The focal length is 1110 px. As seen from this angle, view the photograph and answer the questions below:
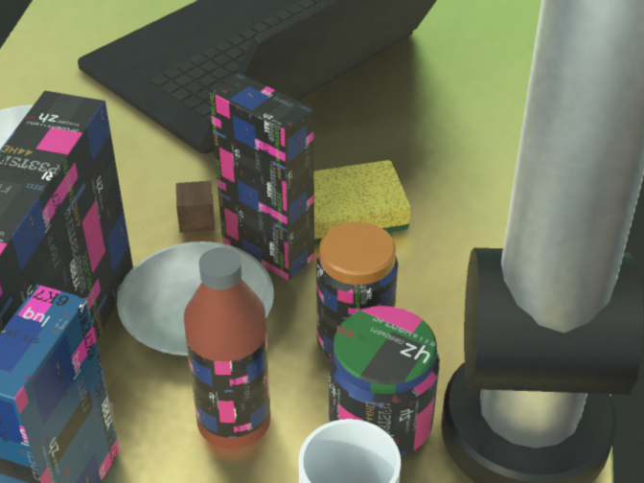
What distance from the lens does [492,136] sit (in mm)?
1185

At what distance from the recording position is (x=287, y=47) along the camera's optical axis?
104.2cm

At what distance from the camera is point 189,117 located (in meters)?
1.188

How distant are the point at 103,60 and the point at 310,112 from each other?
42.5 centimetres

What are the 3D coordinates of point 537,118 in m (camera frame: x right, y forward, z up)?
(0.130, 0.666, 0.074)

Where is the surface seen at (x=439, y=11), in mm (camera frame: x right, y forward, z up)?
(145, 1363, 285)

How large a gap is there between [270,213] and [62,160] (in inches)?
8.28

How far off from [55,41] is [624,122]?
2.788ft

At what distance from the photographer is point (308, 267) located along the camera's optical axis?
3.416ft

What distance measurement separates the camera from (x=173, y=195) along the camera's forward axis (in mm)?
1116

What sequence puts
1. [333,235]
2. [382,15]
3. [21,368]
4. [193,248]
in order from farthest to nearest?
[382,15], [193,248], [333,235], [21,368]

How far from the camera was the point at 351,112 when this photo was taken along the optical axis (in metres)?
1.214

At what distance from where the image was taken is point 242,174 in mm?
979

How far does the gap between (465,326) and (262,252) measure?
0.817ft

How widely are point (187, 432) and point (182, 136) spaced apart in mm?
378

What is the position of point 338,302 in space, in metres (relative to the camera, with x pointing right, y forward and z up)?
(0.014, 0.897, -0.049)

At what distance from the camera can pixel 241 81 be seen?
954 millimetres

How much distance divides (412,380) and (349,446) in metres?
0.071

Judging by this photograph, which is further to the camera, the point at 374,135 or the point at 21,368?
the point at 374,135

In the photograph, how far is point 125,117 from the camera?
120.7 centimetres

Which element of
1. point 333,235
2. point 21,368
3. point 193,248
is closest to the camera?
point 21,368
